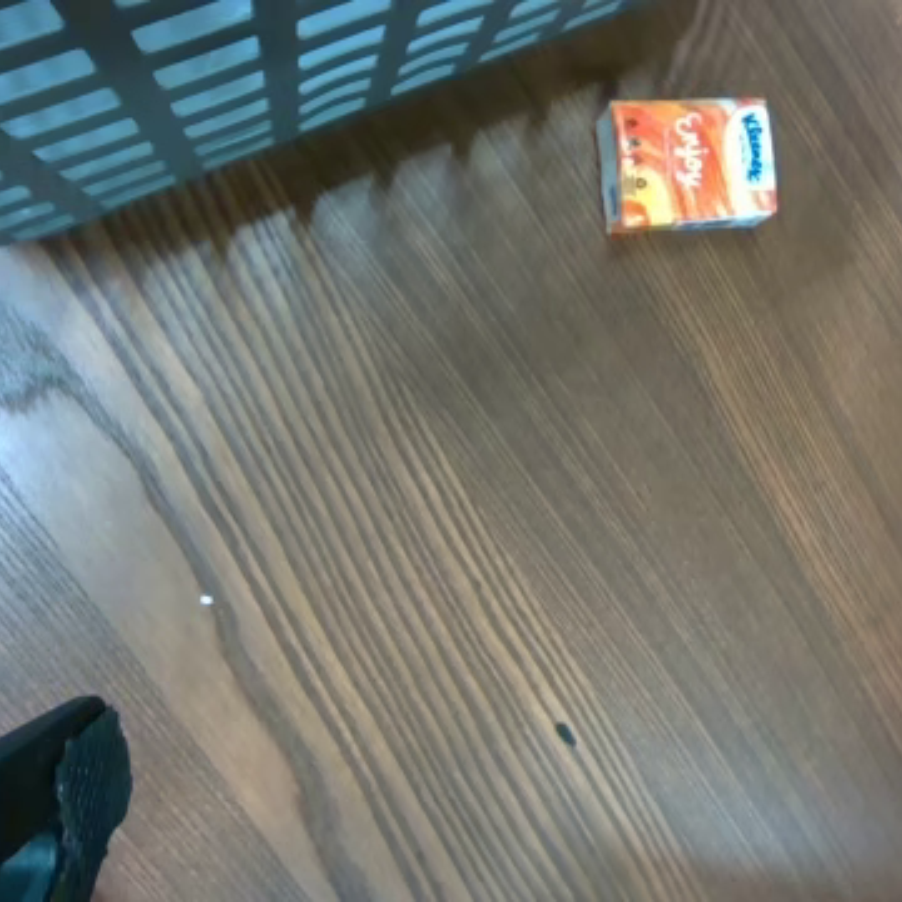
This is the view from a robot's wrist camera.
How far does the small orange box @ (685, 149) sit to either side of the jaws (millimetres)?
65 mm to the right.

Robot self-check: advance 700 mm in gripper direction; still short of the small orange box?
Nope.

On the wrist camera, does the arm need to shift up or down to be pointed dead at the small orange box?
Up.

